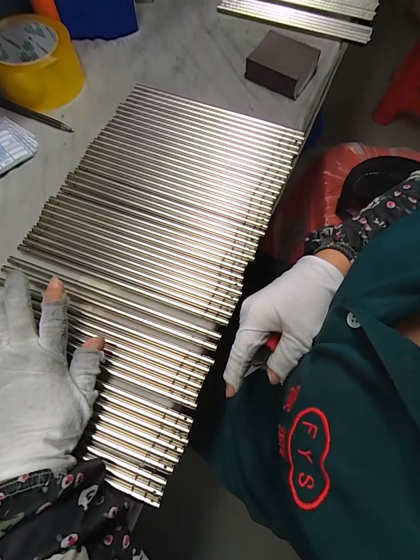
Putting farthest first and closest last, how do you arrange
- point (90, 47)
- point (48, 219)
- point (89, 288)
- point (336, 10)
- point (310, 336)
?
point (336, 10) > point (90, 47) > point (48, 219) > point (89, 288) > point (310, 336)

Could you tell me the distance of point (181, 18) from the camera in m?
0.437

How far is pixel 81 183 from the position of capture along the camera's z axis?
326mm

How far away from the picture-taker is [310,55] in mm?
394

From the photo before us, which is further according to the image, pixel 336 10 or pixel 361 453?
pixel 336 10

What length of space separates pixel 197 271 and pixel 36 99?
0.308m

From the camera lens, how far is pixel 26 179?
33.0 cm

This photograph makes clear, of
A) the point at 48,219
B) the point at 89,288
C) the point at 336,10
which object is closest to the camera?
the point at 89,288

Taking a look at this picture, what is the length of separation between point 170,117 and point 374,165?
1.656ft

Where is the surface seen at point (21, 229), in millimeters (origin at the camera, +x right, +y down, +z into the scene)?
(-202, -52, 300)

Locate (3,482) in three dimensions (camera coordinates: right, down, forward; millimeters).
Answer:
(-128, 126, 163)

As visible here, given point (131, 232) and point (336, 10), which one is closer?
point (131, 232)

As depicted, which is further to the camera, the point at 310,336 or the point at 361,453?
the point at 310,336

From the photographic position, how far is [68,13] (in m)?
0.396

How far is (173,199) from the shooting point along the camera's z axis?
32.1 cm

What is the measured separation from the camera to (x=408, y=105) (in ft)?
4.123

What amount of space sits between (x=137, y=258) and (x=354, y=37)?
0.465m

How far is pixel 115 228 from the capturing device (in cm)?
30.3

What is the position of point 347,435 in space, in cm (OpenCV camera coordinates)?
(6.9, 7.8, 13.4)

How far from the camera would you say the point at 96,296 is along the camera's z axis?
0.904ft

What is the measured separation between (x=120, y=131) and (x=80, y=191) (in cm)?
9.7

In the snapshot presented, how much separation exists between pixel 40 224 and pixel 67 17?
1.015ft

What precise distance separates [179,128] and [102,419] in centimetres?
33.6
